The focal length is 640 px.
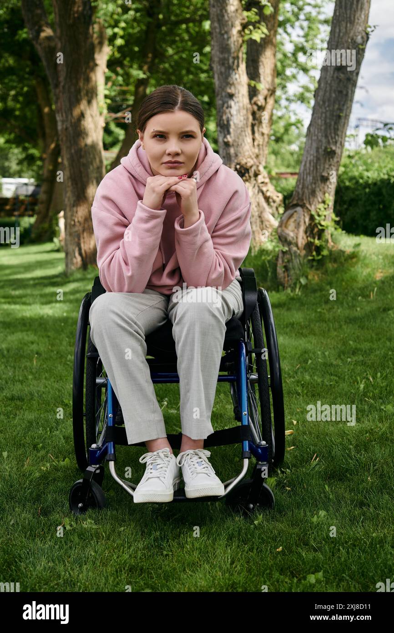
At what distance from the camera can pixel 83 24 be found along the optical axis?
350 inches

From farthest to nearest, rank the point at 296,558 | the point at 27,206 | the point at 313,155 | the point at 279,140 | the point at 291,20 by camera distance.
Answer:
the point at 27,206 → the point at 279,140 → the point at 291,20 → the point at 313,155 → the point at 296,558

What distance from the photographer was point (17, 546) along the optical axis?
2182 mm

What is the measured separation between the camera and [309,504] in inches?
96.2

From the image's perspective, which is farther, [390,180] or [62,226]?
[62,226]

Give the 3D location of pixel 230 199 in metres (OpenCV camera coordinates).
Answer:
(0.14, -0.48, 2.60)

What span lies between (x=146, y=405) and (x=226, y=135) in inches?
212

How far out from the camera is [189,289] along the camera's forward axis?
2438 mm

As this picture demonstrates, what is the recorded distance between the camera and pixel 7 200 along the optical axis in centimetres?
3016

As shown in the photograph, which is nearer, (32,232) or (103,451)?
(103,451)

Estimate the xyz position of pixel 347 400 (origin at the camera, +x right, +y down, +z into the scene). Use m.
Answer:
(0.85, 0.47, 3.58)

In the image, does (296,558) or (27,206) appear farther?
(27,206)

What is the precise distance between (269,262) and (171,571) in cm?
474

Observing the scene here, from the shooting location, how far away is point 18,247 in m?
20.1

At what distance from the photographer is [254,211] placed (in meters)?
7.46

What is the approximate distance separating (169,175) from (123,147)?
13636 mm

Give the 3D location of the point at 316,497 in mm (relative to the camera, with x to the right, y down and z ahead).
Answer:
(467, 707, 2492)

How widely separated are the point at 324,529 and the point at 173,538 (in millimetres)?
529

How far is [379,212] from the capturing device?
985 cm

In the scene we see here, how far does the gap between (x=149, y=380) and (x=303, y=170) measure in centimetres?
433

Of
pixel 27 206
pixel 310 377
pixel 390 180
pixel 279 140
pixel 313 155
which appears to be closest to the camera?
pixel 310 377

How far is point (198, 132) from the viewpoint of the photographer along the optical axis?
2445 mm

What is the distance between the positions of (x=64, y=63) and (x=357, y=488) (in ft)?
26.7
